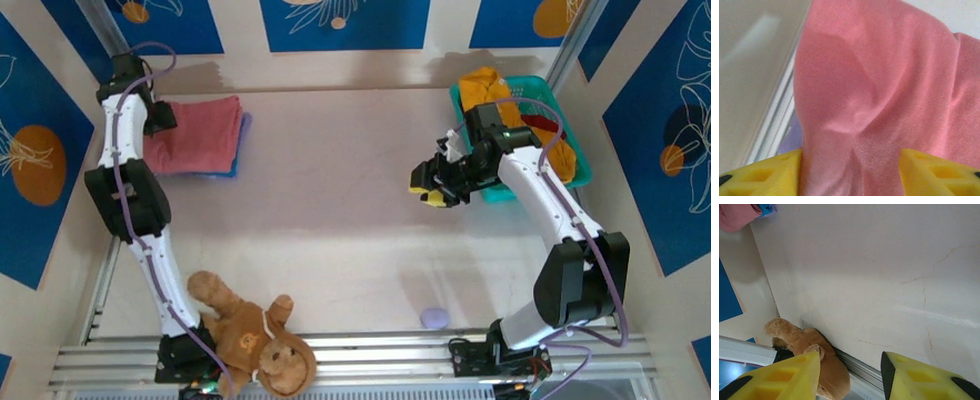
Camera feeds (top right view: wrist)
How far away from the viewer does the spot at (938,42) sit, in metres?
0.134 m

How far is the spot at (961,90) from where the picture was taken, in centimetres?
14.8 cm

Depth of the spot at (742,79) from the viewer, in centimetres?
18.2 cm

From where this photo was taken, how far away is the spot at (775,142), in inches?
8.5 in

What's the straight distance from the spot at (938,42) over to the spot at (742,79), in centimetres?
20.5 cm

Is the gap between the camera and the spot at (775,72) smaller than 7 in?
No

